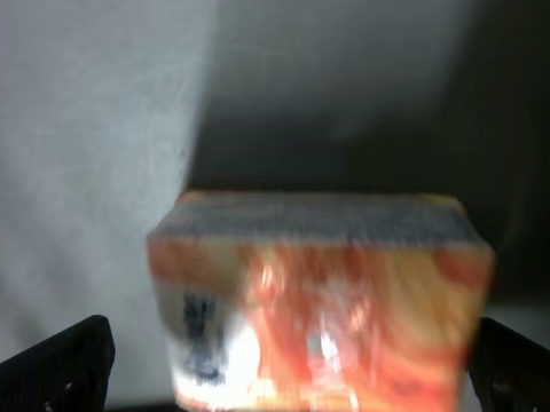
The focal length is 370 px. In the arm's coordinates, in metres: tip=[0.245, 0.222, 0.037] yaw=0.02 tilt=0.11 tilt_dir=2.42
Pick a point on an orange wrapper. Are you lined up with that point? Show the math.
Orange wrapper: at (321, 286)
Going straight down, the gripper lands at: (283, 338)
Error right in the image ≈ 0.008 m
Error up in the image ≈ 0.023 m
Image right, in the arm's axes = (cos(yaw), sin(yaw)) = (cos(0.02), sin(0.02)) = (1.000, 0.020)
Image up, in the arm's axes = (-sin(yaw), cos(yaw)) = (-0.020, 1.000)
Move = error right * image right + error up * image up = 0.008 * (1.000, 0.020) + 0.023 * (-0.020, 1.000) = (0.008, 0.023) m
New position = tip + move = (0.245, 0.222) + (0.008, 0.023) = (0.253, 0.245) m
Distance to move = sqrt(0.008^2 + 0.023^2) = 0.024 m
Lined up (within 0.02 m)? 0.024 >= 0.02, so no
